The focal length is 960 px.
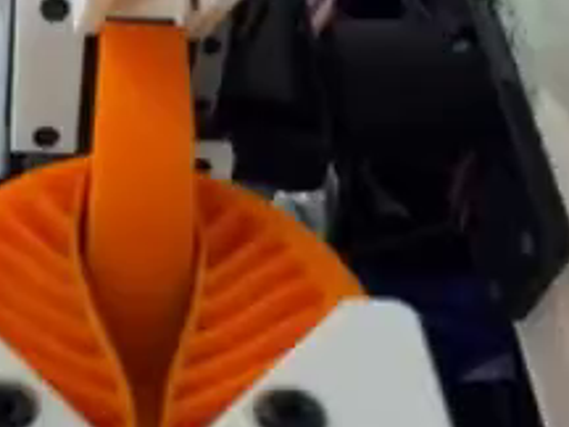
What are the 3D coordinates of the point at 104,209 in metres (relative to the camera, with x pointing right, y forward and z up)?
(-0.031, 0.162, 0.001)

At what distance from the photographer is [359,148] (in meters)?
0.409

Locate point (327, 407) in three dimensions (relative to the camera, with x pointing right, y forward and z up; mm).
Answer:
(5, 132, -26)

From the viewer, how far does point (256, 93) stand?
36.7 centimetres

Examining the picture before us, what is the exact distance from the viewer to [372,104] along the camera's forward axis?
1.311 ft

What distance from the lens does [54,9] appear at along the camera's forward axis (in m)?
0.259

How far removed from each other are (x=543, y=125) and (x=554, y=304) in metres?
0.069

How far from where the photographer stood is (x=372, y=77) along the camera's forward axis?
399 millimetres

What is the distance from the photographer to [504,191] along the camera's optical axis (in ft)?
1.314

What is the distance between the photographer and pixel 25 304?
0.147 m

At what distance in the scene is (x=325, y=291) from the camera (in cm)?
16.1

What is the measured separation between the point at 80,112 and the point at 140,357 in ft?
0.396

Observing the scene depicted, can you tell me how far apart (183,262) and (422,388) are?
0.046 m

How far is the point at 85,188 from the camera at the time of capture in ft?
0.544

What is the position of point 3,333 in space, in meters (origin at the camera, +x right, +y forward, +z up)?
(-0.042, 0.140, -0.018)

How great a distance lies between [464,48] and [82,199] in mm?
279
